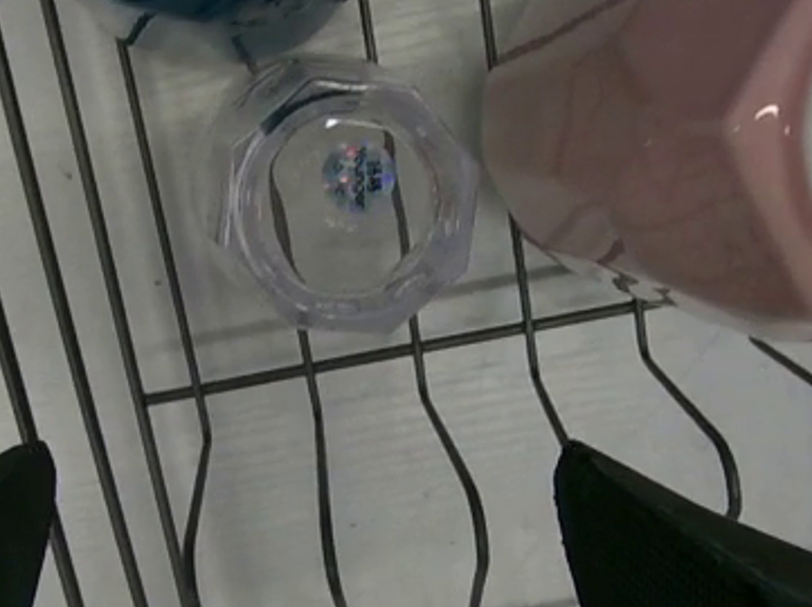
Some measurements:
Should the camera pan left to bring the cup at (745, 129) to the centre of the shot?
no

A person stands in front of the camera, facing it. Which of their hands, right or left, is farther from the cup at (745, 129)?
right

